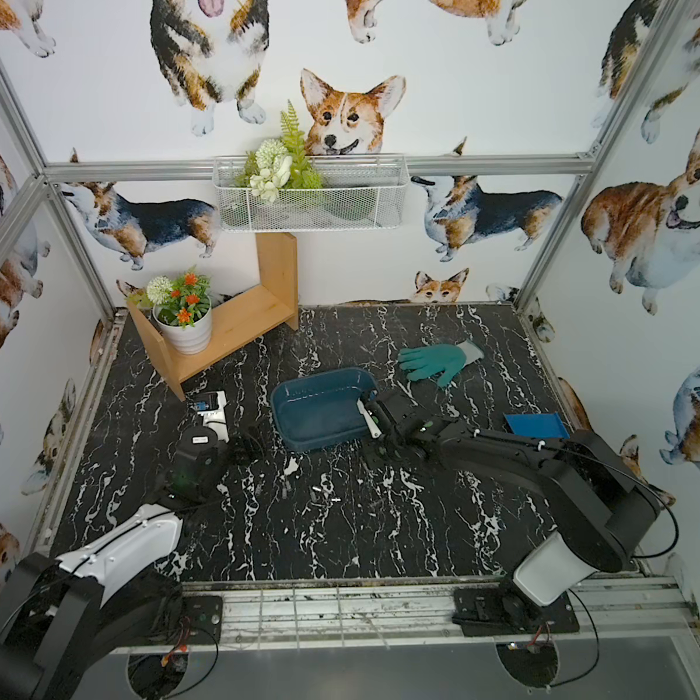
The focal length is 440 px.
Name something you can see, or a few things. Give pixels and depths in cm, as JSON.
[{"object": "green work glove", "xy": [447, 361], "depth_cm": 110.1}, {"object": "wooden shelf", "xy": [244, 315], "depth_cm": 116.2}, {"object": "white pot with flowers", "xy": [181, 305], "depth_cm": 94.4}]
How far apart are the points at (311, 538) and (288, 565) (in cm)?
6.4
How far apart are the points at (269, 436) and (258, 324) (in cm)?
28.8
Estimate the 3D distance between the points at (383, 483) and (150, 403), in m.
0.57
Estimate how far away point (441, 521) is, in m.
0.86
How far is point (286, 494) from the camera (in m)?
0.89
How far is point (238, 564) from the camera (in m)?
0.81
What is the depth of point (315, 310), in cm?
124.7
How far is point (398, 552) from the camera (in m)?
0.83
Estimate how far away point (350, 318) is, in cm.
122.5
